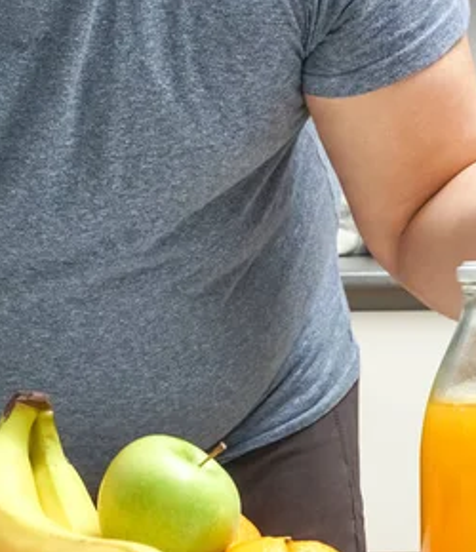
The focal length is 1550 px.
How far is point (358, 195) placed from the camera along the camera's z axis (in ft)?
4.35

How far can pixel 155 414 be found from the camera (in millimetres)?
1311

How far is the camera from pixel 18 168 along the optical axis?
3.94ft

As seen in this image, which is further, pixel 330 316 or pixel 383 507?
pixel 383 507

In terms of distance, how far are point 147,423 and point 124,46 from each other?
1.06 ft

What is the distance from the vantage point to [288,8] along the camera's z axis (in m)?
1.20

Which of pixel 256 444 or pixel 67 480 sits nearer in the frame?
pixel 67 480

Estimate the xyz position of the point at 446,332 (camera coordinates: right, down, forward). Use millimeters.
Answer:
(328, 88, 2431)

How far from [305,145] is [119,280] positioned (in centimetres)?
26

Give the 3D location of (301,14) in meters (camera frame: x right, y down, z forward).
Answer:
(0.05, -0.20, 1.21)

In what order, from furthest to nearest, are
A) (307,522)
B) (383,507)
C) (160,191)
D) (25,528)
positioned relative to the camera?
(383,507)
(307,522)
(160,191)
(25,528)

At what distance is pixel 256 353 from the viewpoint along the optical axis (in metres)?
1.36

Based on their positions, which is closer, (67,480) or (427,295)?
(67,480)

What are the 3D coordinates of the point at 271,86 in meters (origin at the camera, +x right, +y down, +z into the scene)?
(0.03, -0.15, 1.22)

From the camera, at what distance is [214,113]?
121 centimetres

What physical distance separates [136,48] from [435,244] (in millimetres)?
289

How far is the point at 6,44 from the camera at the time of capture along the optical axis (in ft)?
3.91

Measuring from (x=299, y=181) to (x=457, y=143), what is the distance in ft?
0.61

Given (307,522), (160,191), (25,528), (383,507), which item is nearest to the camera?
(25,528)

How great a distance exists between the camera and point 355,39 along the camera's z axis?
3.95 feet

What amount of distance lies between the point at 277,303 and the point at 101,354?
0.59ft

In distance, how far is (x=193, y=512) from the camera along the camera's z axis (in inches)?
28.1

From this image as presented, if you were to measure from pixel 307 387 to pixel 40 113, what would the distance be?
0.40 m
